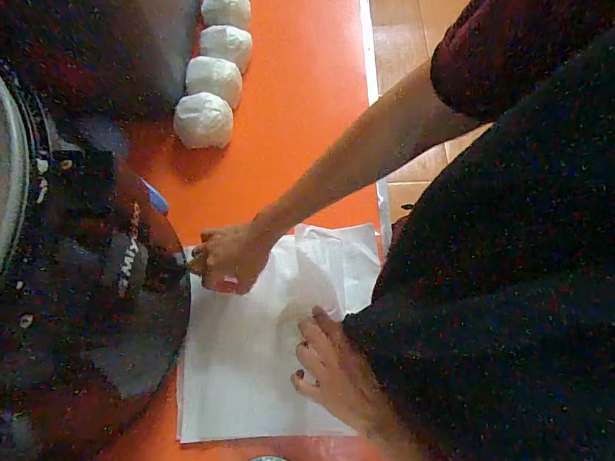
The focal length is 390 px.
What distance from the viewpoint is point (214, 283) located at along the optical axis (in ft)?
1.615

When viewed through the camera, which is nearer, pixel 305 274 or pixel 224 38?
pixel 305 274

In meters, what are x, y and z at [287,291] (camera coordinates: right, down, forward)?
(-0.026, 0.081, 0.523)

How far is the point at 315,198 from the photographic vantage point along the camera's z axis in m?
0.444

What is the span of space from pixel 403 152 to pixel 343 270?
0.635 feet

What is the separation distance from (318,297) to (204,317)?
0.501ft

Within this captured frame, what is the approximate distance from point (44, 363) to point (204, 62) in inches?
18.28

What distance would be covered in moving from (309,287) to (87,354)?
0.279 meters

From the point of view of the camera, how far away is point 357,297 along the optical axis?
1.713ft

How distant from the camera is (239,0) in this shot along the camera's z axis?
66.2 centimetres

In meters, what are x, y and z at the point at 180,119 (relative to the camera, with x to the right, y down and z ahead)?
(-0.185, -0.162, 0.573)

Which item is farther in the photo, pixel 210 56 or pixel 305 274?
pixel 210 56

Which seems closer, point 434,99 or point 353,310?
point 434,99

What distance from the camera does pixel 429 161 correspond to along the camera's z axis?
1.271 ft

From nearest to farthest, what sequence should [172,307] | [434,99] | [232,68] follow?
[434,99] → [172,307] → [232,68]

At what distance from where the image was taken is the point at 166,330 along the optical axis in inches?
20.01

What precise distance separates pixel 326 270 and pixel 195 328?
0.188 m

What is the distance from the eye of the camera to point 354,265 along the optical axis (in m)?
0.528

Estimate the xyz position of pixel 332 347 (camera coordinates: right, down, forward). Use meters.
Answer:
(0.027, 0.123, 0.415)

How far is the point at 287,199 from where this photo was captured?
0.450 metres

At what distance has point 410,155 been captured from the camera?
0.394m

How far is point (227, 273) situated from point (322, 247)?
0.129 m

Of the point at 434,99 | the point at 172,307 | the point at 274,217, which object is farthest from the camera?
the point at 172,307
